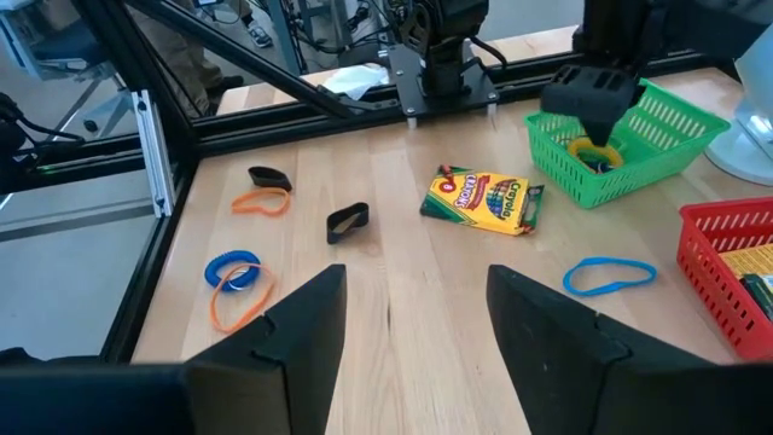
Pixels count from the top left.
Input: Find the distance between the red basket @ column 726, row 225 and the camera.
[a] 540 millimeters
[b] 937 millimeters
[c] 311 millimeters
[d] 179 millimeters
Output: c
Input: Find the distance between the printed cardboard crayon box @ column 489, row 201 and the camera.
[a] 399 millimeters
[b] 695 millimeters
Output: a
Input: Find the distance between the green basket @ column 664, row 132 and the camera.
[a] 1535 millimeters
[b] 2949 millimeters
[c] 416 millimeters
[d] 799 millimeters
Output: c
